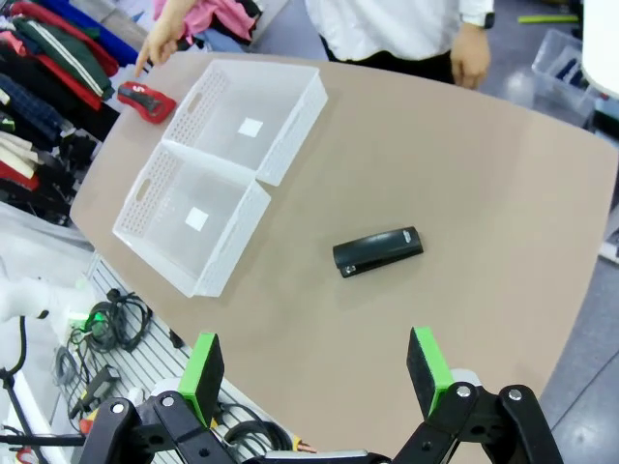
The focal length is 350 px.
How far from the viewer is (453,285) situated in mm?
433

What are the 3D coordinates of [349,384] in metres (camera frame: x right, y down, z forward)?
(0.054, 0.196, 0.448)

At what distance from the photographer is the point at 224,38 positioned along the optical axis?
2002mm

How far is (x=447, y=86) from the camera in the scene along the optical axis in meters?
0.52

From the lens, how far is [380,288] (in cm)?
47.2

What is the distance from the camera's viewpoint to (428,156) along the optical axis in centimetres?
49.8

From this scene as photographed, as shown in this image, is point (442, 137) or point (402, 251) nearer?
point (402, 251)

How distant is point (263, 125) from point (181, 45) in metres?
1.78

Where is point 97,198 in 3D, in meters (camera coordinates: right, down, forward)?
(-0.589, -0.113, 0.848)

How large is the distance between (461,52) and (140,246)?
27.40 inches

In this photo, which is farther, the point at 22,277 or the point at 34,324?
the point at 34,324

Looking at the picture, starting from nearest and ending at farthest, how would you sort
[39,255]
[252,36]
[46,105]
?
[46,105] < [39,255] < [252,36]

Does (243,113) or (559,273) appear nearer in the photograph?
(559,273)

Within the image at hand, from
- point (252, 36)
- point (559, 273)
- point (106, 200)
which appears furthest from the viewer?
point (252, 36)

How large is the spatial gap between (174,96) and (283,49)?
1565 mm

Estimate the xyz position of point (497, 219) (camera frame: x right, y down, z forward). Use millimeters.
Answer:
(255, -26, 431)

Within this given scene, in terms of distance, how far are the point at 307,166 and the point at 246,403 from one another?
1.542 ft

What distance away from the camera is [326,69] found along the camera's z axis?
63.6cm

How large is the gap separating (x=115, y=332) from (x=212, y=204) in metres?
0.50

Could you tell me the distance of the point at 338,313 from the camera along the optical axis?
485 mm

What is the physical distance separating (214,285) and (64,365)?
0.81m

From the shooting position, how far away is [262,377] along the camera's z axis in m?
0.50

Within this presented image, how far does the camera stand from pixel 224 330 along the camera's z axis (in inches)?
21.76
